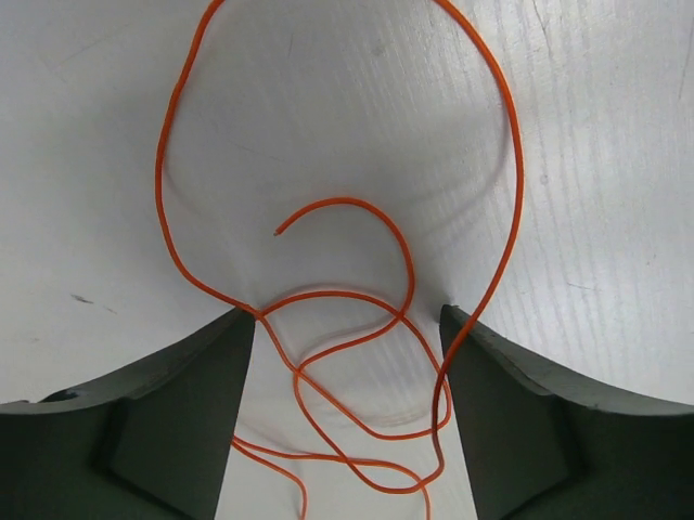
| farther item, the spot at <658, 322> vs the spot at <60, 78> | spot at <658, 322> |
| viewer distance to the spot at <659, 195> (mm) | 123 |
| the spot at <214, 27> depth (mm) | 107 |
